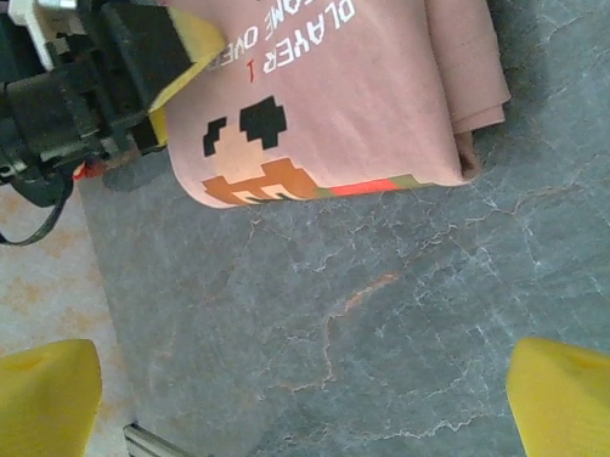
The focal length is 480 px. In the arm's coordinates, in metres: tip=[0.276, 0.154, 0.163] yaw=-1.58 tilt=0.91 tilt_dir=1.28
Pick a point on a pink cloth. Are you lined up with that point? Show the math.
Pink cloth: pixel (357, 75)
Where the gripper would land, going straight down: (594, 218)
Error right in the picture ≈ -0.082 m
Error up in the picture ≈ 0.052 m
Picture right, in the arm's axes = (cos(yaw), sin(yaw)) = (cos(-1.58), sin(-1.58)) = (-0.009, -1.000)
Picture up, in the arm's axes = (-sin(yaw), cos(yaw)) = (1.000, -0.009)
Move = error right × picture right + error up × picture up = -0.082 × (-0.009, -1.000) + 0.052 × (1.000, -0.009) = (0.053, 0.082) m
New position = tip + move = (0.276, 0.154) + (0.053, 0.082) = (0.329, 0.236) m
Distance to move = √(0.053² + 0.082²) = 0.098 m
Lined up (within 0.02 m)? 0.098 ≥ 0.02, so no
